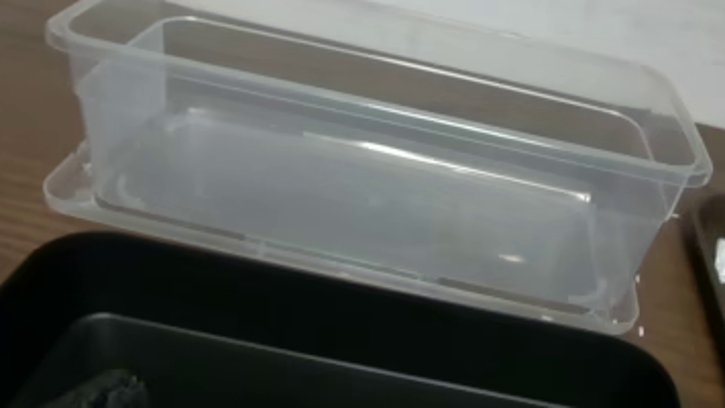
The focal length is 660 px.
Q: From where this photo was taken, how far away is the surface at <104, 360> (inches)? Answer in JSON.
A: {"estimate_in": 11.5}
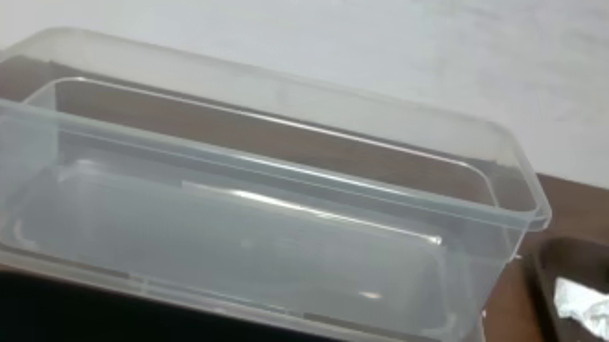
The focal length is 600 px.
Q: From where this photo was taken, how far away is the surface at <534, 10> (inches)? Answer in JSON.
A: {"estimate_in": 21.7}
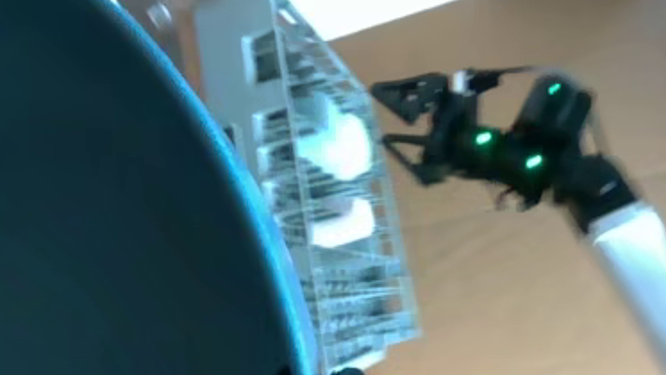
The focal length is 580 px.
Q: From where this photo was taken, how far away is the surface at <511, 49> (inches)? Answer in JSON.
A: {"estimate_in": 44.8}
